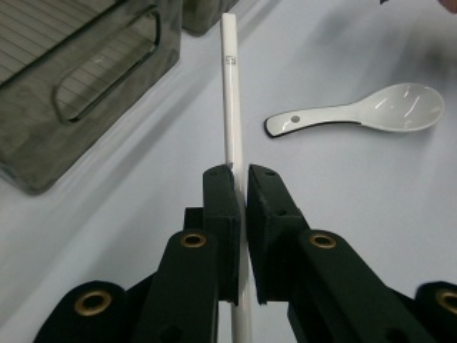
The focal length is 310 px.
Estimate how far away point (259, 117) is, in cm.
22.6
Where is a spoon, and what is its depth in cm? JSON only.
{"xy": [403, 107], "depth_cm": 23.3}
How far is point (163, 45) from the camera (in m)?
0.206
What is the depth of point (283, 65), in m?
0.256
